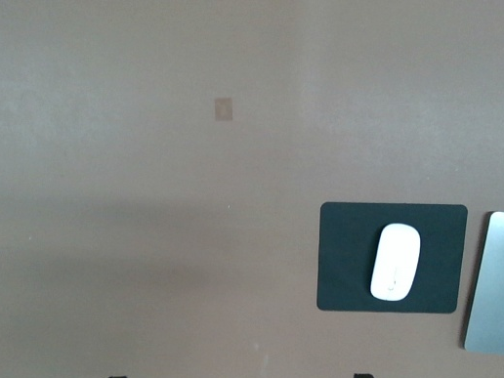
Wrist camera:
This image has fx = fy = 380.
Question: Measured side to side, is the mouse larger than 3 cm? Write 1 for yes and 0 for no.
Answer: 1

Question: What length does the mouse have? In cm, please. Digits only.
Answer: 11

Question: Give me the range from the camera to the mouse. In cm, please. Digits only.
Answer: 53

